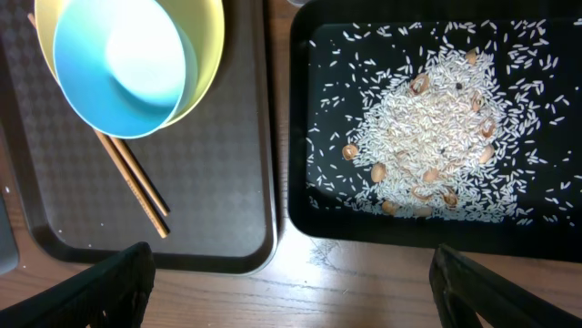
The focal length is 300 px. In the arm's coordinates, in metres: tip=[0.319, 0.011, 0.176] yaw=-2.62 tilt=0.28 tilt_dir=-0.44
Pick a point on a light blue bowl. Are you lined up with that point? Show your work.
Light blue bowl: at (118, 50)
Going straight down, the gripper lands at: (321, 161)
Offset right in the picture ≈ -0.200 m
Offset up in the picture ≈ 0.102 m
Picture right, in the arm's axes = (cos(yaw), sin(yaw)) = (cos(-2.62), sin(-2.62)) = (-0.867, -0.498)
Picture up, in the arm's axes = (-sin(yaw), cos(yaw)) = (0.498, -0.867)
Move = offset right * picture right + offset up * picture up = -0.200 * (-0.867, -0.498) + 0.102 * (0.498, -0.867) = (0.224, 0.011) m
New position = tip + move = (0.319, 0.011) + (0.224, 0.011) = (0.543, 0.022) m
Length of the move = sqrt(0.224^2 + 0.011^2) = 0.224 m
Lined up (within 0.02 m)? 0.224 >= 0.02, so no
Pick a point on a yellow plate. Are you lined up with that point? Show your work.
Yellow plate: at (209, 22)
Going straight down, the gripper lands at: (321, 161)
Offset right in the picture ≈ -0.100 m
Offset up in the picture ≈ 0.121 m
Picture right, in the arm's axes = (cos(yaw), sin(yaw)) = (cos(-2.62), sin(-2.62)) = (-0.867, -0.498)
Picture up, in the arm's axes = (-sin(yaw), cos(yaw)) = (0.498, -0.867)
Move = offset right * picture right + offset up * picture up = -0.100 * (-0.867, -0.498) + 0.121 * (0.498, -0.867) = (0.147, -0.055) m
New position = tip + move = (0.319, 0.011) + (0.147, -0.055) = (0.466, -0.044) m
Length of the move = sqrt(0.147^2 + (-0.055)^2) = 0.157 m
Lined up (within 0.02 m)? 0.157 >= 0.02, so no
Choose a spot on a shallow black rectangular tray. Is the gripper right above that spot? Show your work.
Shallow black rectangular tray: at (544, 240)
Going straight down, the gripper lands at: (321, 161)
Offset right in the picture ≈ 0.187 m
Offset up in the picture ≈ -0.057 m
Picture right, in the arm's axes = (cos(yaw), sin(yaw)) = (cos(-2.62), sin(-2.62)) = (-0.867, -0.498)
Picture up, in the arm's axes = (-sin(yaw), cos(yaw)) = (0.498, -0.867)
Move = offset right * picture right + offset up * picture up = 0.187 * (-0.867, -0.498) + (-0.057) * (0.498, -0.867) = (-0.191, -0.044) m
New position = tip + move = (0.319, 0.011) + (-0.191, -0.044) = (0.128, -0.033) m
Length of the move = sqrt((-0.191)^2 + (-0.044)^2) = 0.196 m
Lined up (within 0.02 m)? 0.196 >= 0.02, so no
